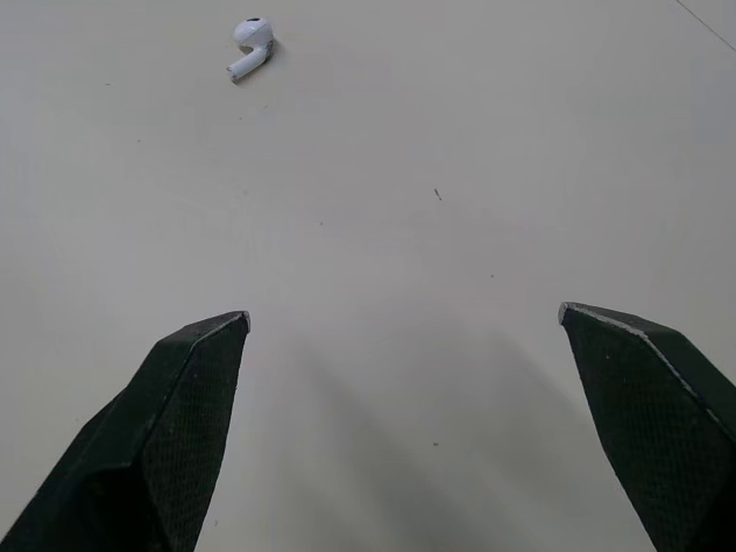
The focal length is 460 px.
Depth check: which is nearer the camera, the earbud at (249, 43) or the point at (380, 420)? The point at (380, 420)
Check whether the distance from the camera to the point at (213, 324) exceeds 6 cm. Yes
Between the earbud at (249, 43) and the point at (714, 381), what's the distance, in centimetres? 20.3 cm
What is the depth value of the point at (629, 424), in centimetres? 7.6 cm
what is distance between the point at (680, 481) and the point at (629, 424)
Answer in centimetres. 1.3 cm
